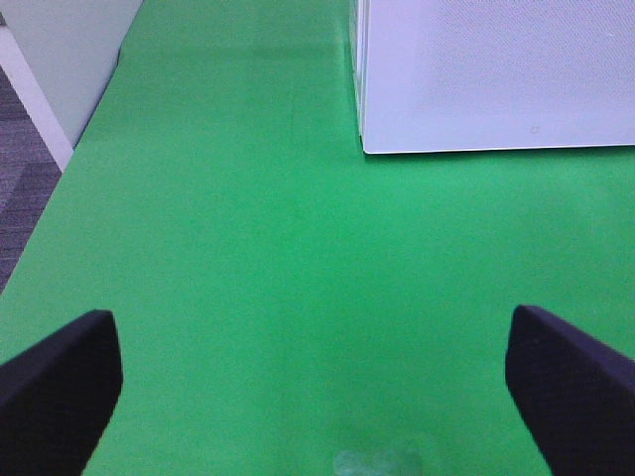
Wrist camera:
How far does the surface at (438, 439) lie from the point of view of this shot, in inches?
It's roughly 12.8 inches from the lens.
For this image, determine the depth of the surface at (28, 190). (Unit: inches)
That's 71.3 inches.
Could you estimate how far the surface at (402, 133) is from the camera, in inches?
About 18.9 inches from the camera.
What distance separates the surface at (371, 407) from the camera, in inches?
Maybe 13.5 inches.
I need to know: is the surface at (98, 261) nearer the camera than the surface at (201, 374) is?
No.
